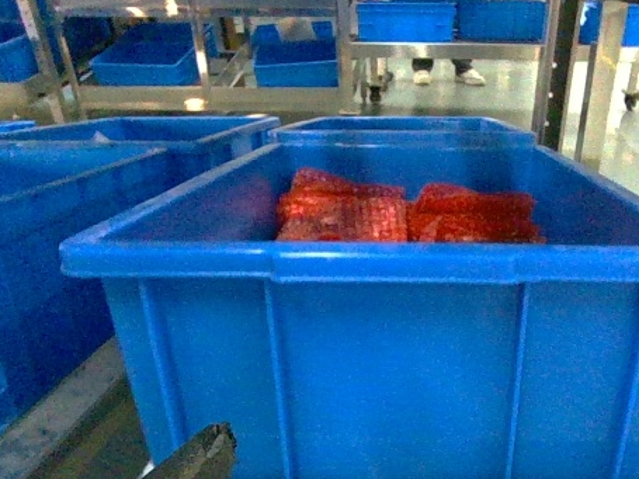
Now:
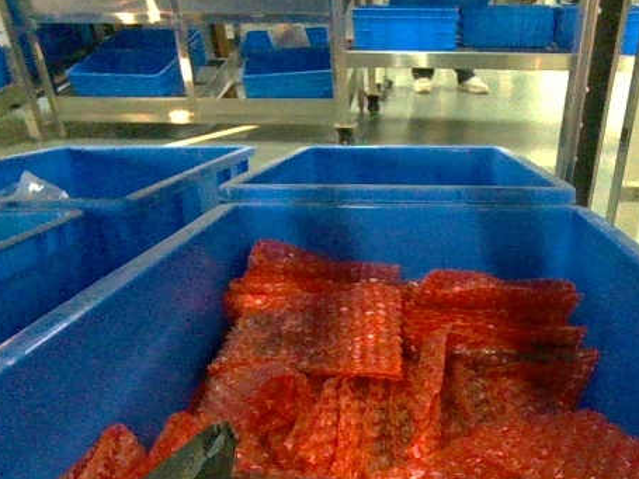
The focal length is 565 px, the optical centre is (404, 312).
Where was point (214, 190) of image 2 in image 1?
[249, 146]
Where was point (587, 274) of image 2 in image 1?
[541, 189]
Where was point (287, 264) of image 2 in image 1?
[321, 185]
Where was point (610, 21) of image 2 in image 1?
[571, 8]
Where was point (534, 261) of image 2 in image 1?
[505, 185]
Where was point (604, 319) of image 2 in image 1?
[549, 214]
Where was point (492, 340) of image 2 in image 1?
[470, 232]
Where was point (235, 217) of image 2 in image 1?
[281, 152]
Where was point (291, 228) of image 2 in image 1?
[323, 161]
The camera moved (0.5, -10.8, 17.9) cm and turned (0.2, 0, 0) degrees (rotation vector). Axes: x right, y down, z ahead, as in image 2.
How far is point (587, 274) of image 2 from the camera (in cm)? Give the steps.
Match in image 1: (541, 189)
Lens distortion: small
With the camera's turn undone = (541, 189) rotated by (-0.2, 0, 0) degrees = (541, 191)
Disparity in y = 191 - 274 = -83 px
Pixels from centre = 191 - 312 = -121 px
Depth = (focal length × move down - pixels from centre × move ahead) / disparity = (565 × (-10.8) - (-121) × 17.9) / (-83) = (-6102 - (-2165.9)) / (-83) = -3936.1 / (-83) = 47.4 cm
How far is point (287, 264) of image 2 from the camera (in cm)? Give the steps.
Match in image 1: (321, 185)
Lens distortion: small
With the camera's turn undone = (321, 185) rotated by (-0.2, 0, 0) degrees = (321, 187)
Disparity in y = 187 - 264 = -77 px
Pixels from centre = 187 - 312 = -125 px
Depth = (focal length × move down - pixels from centre × move ahead) / disparity = (565 × (-10.8) - (-125) × 17.9) / (-77) = (-6102 - (-2237.5)) / (-77) = -3864.5 / (-77) = 50.2 cm
